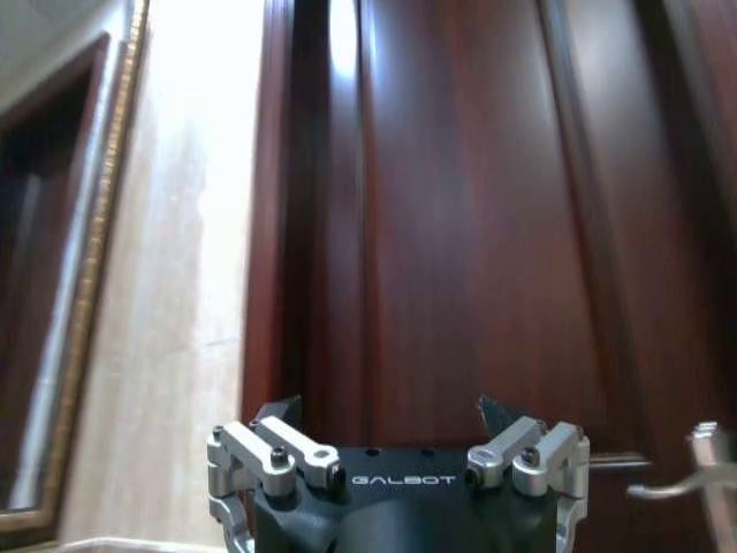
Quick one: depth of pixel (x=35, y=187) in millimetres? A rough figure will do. I'd say 1494 millimetres.
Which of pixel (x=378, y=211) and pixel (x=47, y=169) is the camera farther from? Pixel (x=47, y=169) is the more distant one.
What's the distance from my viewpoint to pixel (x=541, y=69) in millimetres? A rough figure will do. Pixel (x=541, y=69) sits about 666 millimetres away.
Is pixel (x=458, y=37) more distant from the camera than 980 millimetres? no
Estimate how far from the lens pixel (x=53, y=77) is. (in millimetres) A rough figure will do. About 1357 millimetres.
